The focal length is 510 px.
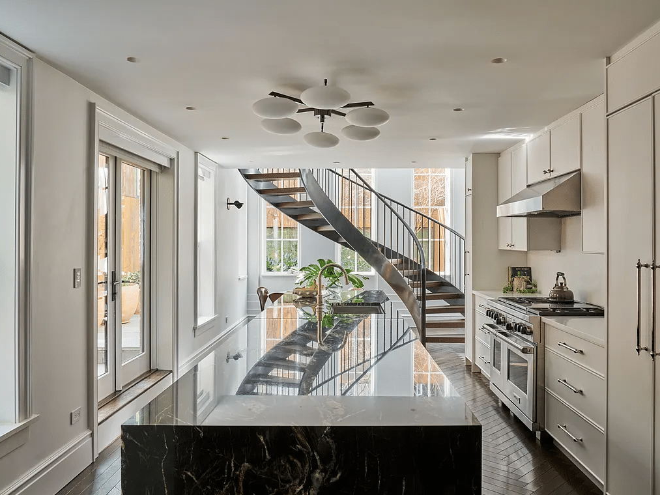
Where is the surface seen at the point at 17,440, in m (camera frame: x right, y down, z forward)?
(-1.57, 0.97, 2.56)

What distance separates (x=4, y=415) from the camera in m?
2.57

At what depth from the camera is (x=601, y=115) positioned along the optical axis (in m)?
3.37

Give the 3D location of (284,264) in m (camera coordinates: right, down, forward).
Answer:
(-0.82, 0.30, 9.09)

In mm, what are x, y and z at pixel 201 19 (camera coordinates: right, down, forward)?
(-574, -1019, 2269)

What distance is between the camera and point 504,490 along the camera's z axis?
2872 mm

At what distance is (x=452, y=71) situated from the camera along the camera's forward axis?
294 cm

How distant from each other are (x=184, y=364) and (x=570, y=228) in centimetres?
396

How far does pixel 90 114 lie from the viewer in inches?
133

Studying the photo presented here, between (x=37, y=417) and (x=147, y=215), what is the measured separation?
96.4 inches

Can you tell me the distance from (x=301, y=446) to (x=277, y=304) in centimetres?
286

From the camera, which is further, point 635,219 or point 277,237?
point 277,237

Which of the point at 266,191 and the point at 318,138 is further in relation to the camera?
the point at 266,191

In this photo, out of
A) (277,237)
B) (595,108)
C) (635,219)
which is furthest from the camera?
(277,237)

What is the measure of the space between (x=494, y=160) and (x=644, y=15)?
3.39 meters

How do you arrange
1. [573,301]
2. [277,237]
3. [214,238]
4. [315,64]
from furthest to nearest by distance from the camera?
[277,237]
[214,238]
[573,301]
[315,64]

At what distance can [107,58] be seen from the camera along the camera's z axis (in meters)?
2.77

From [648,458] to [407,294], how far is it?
4684mm

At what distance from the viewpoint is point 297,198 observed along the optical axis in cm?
792

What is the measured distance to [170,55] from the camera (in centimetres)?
272

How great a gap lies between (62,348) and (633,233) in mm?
3163

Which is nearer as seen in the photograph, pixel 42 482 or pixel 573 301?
pixel 42 482

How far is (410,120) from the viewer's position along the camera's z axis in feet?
13.4
